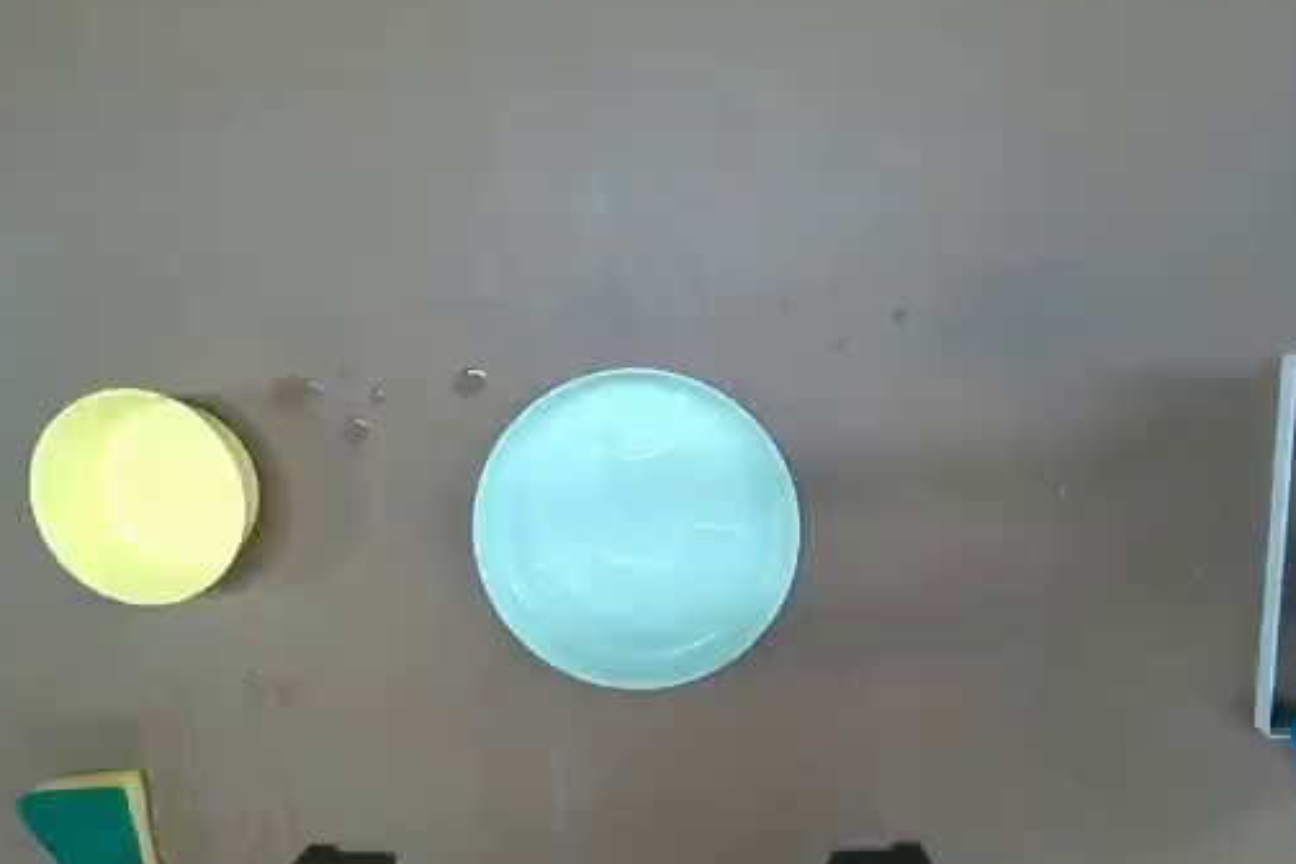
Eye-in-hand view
**What's the actual width across the pale mint IKEA plate in centimeters? A rough figure will do. Digits only.**
18

**If I'm looking through this camera, how far away is the pale mint IKEA plate in centimeters? A rough figure will do. Digits only.**
57

